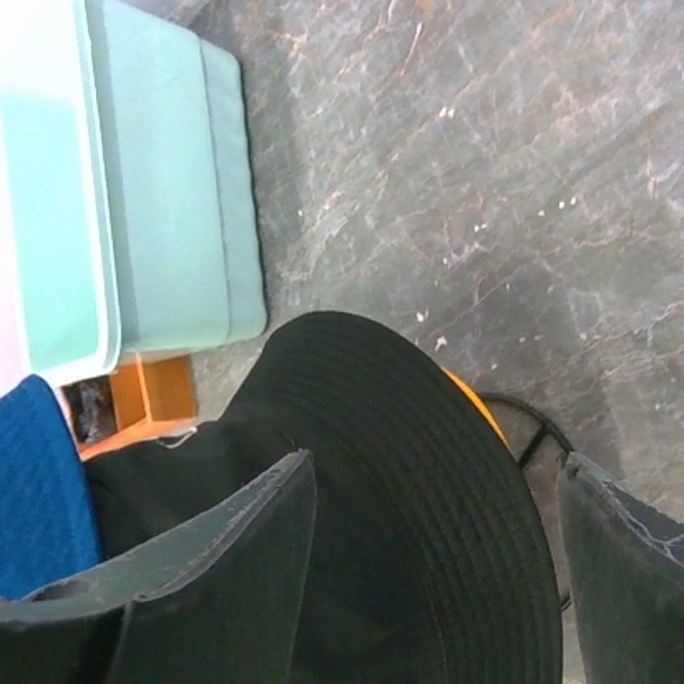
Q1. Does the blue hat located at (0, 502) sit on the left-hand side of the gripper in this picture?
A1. Yes

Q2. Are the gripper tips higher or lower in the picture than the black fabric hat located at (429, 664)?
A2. Higher

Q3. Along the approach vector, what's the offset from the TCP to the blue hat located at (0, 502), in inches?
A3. 1.0

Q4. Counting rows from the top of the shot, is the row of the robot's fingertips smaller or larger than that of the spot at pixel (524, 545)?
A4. Smaller

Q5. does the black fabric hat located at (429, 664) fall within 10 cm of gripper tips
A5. No

